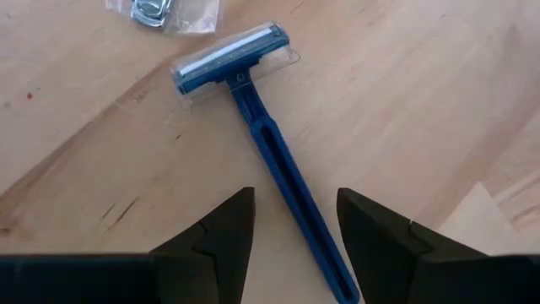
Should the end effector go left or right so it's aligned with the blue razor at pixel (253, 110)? left
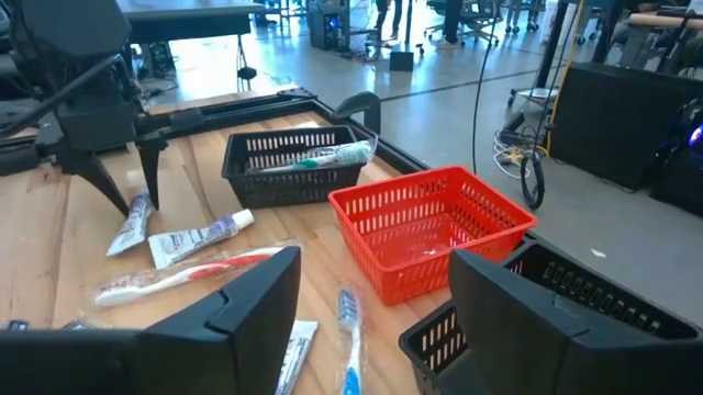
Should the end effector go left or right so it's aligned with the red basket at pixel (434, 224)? right
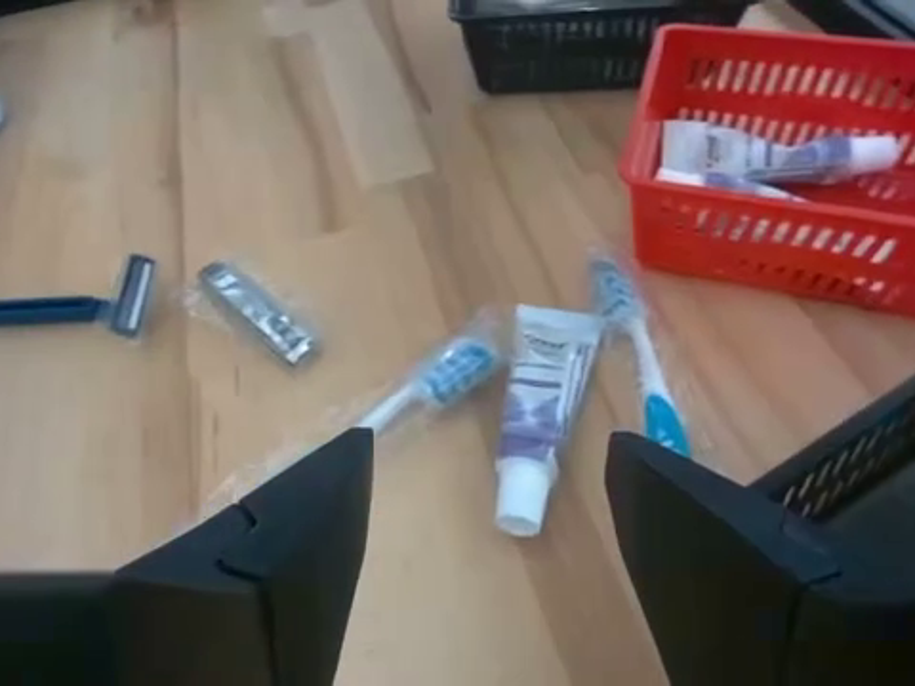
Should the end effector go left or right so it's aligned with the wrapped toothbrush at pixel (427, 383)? left
